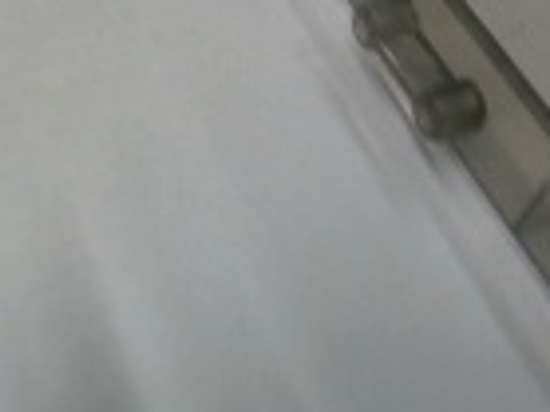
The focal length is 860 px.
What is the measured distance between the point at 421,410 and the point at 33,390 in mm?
68

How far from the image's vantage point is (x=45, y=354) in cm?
15.0

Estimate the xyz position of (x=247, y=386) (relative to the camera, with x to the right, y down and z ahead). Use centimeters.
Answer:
(-0.5, 3.2, 15.2)

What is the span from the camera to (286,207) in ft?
0.567

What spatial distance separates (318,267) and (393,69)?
0.048 meters

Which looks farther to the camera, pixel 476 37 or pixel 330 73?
pixel 330 73

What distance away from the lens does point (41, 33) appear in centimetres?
18.9

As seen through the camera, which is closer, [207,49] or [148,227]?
[148,227]

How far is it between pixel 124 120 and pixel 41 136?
1.8cm

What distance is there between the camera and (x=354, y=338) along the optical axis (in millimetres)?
159

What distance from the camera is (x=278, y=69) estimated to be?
0.630ft

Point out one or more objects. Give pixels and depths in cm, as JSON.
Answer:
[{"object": "drawer knob", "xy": [421, 77], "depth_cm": 17.8}]

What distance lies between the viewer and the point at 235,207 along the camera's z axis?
171 millimetres

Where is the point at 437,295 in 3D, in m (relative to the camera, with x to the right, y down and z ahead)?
(0.030, 0.017, 0.167)

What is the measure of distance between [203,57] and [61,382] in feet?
0.263

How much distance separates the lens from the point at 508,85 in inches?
6.28

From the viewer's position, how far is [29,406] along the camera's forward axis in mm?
145

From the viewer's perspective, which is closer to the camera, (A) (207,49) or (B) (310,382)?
(B) (310,382)
